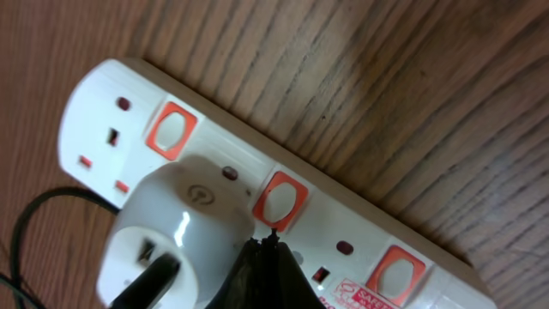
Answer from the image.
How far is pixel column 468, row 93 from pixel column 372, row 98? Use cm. roughly 3.4 centimeters
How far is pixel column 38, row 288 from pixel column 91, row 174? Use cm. roughly 17.4 centimeters
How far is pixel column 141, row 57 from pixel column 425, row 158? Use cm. roughly 13.8 centimeters
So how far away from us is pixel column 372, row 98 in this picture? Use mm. roughly 112 millimeters
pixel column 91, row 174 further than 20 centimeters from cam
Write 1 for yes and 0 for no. 0
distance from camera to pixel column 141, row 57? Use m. roughly 0.135 meters
